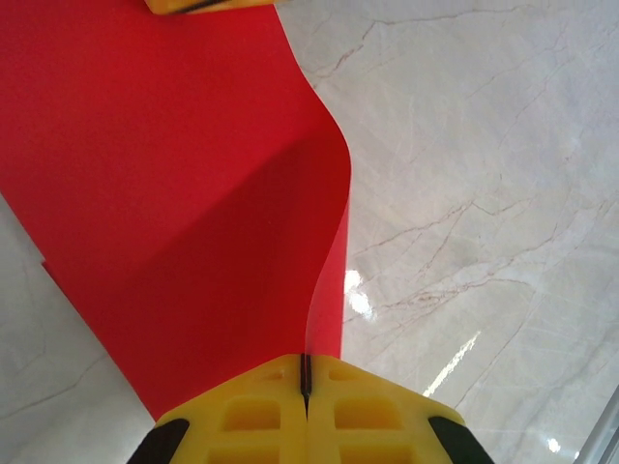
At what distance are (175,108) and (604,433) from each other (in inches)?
11.28

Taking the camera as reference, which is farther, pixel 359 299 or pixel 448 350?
pixel 448 350

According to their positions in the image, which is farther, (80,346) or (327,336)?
(327,336)

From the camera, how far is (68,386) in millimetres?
100

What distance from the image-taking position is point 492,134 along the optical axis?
176mm

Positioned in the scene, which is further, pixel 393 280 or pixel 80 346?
pixel 393 280

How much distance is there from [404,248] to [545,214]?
0.317ft

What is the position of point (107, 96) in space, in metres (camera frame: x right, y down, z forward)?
(-0.054, -0.038, 0.103)

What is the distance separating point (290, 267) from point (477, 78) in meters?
0.124

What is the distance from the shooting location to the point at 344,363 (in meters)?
0.083

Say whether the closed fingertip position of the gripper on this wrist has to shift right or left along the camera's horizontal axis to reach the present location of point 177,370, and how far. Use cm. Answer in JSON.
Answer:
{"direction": "left", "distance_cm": 3.8}

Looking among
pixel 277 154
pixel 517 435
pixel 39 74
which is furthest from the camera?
pixel 517 435

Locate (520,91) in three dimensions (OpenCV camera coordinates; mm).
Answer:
(107, -70, 186)

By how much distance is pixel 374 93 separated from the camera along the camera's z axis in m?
0.146

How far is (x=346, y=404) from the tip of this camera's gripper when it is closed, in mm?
24

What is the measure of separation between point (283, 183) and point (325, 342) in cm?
5.8

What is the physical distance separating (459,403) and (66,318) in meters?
0.158

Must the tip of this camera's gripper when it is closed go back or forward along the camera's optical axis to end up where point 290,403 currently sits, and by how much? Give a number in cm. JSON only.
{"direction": "back", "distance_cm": 2.5}

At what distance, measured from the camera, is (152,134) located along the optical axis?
0.109 meters

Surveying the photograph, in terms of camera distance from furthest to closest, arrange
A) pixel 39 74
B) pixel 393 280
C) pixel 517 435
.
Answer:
pixel 517 435
pixel 393 280
pixel 39 74

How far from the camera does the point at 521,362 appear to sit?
0.187 metres

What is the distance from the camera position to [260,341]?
4.88 inches

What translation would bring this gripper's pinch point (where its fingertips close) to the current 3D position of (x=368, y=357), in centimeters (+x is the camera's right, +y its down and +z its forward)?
(2.4, 1.2, 5.2)

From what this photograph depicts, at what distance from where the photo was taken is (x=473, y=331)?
0.171 meters

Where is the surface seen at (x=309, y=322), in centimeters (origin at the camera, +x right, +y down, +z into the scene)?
(0.2, 3.1, 13.3)

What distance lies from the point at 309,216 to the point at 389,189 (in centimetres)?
3.7

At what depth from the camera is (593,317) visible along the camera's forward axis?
0.216 metres
